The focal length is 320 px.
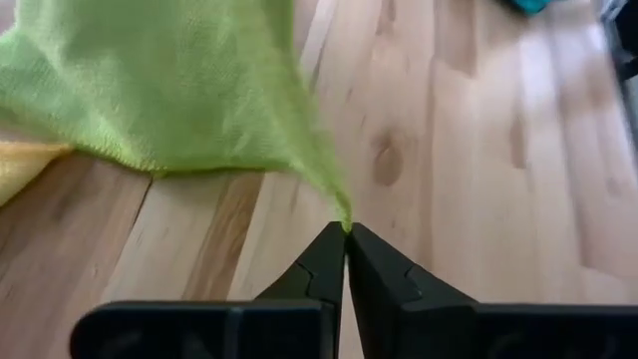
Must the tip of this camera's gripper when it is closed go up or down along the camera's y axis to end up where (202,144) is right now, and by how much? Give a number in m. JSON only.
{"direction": "up", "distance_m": 0.036}

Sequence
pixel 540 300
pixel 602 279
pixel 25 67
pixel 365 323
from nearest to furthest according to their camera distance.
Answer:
1. pixel 365 323
2. pixel 25 67
3. pixel 540 300
4. pixel 602 279

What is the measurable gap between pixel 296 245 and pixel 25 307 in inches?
3.91

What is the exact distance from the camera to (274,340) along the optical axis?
3.5 cm

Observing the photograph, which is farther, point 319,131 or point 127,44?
point 319,131

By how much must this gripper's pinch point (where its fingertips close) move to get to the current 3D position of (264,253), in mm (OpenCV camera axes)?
(-35, 13, 34)

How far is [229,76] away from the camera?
0.156 meters

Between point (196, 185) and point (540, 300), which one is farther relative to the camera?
point (540, 300)

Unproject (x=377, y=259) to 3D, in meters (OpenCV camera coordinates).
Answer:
(0.013, 0.018, 0.076)

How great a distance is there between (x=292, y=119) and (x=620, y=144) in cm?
31.3

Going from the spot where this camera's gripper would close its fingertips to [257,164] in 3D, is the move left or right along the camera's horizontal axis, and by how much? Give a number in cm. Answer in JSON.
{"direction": "left", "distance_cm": 4.1}

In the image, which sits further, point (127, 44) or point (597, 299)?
point (597, 299)

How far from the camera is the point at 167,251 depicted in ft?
0.426

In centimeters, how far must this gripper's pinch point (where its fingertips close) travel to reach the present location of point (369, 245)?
2.5

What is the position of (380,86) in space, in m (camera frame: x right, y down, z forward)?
(0.038, -0.061, 0.205)

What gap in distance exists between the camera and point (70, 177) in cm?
12.6

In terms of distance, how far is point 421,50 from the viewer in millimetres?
232

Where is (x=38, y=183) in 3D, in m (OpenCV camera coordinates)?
(-0.108, 0.001, 0.122)

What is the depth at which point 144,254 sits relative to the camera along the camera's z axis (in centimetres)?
12.6

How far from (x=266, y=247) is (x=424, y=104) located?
5.56 inches

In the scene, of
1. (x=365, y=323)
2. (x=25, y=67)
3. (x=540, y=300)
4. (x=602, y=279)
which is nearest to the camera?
(x=365, y=323)

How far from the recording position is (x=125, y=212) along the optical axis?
0.424ft

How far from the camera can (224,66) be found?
155 millimetres

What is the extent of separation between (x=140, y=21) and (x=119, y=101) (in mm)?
39

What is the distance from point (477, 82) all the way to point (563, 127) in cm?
9.2

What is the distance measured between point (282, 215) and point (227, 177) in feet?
0.102

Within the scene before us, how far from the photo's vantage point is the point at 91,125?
0.133m
